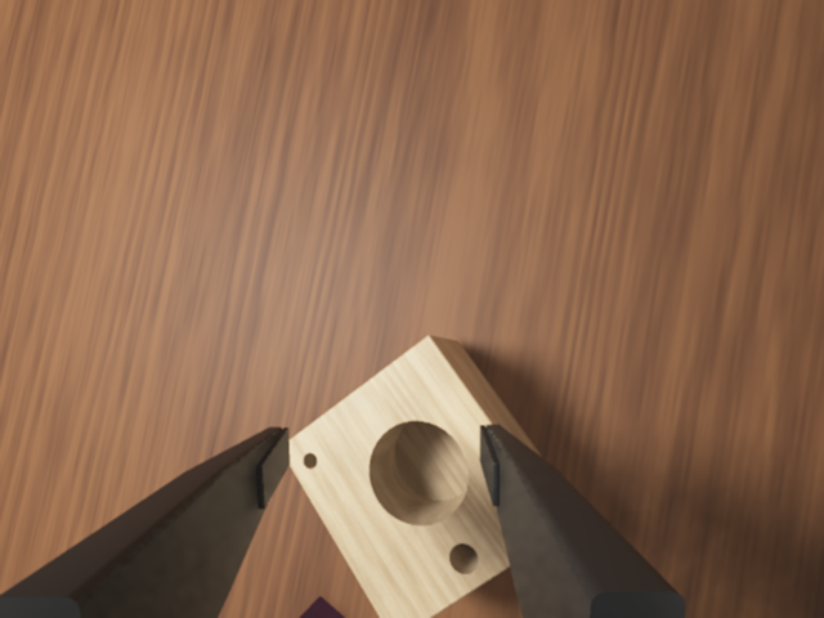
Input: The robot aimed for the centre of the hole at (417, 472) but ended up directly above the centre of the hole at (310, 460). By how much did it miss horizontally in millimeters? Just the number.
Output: 48
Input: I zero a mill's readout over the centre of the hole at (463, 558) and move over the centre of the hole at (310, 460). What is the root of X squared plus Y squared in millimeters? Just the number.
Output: 74
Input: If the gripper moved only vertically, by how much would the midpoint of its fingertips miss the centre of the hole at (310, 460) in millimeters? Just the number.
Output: 48
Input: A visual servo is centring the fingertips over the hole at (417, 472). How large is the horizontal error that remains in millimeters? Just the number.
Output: 17
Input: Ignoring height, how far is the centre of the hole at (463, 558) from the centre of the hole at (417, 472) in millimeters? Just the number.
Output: 37
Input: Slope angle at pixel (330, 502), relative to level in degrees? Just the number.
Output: 0
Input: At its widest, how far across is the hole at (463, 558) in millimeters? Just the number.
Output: 12
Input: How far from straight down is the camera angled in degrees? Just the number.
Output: 16
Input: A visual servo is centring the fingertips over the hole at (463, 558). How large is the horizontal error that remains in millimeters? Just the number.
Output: 53
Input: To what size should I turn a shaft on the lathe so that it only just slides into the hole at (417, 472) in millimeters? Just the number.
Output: 42
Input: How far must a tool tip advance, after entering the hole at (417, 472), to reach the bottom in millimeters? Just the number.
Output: 38
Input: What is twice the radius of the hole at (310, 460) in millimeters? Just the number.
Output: 7
